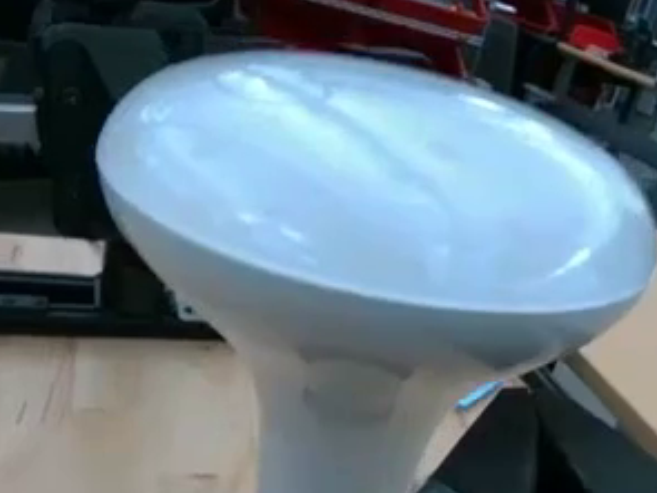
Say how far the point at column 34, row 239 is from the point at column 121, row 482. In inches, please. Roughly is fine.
13 inches.
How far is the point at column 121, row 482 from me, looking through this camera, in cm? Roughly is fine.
48 centimetres.
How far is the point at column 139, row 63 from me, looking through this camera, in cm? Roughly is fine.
21 centimetres.
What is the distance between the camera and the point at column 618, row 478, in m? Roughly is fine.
0.07 metres.
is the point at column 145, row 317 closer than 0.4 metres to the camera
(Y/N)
N.
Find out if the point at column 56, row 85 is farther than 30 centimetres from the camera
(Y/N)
N.
